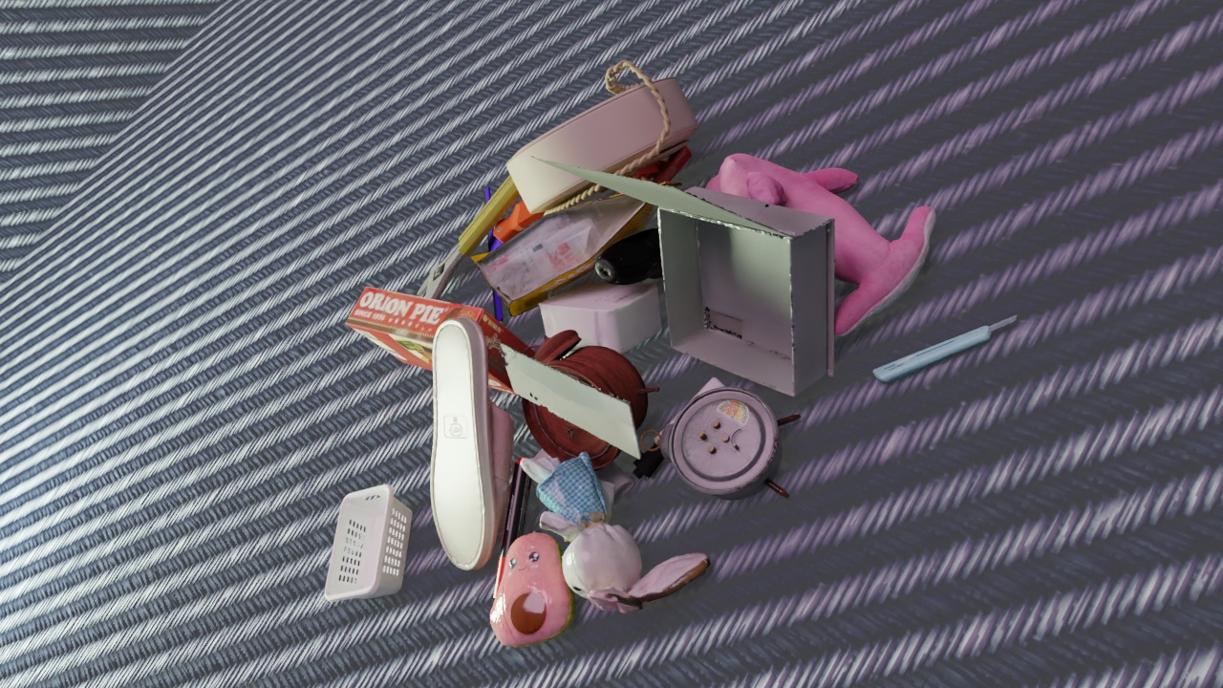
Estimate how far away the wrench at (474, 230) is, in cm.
116.9
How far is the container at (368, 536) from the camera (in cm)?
101.5
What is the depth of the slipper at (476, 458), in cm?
94.1
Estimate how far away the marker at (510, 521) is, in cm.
91.4
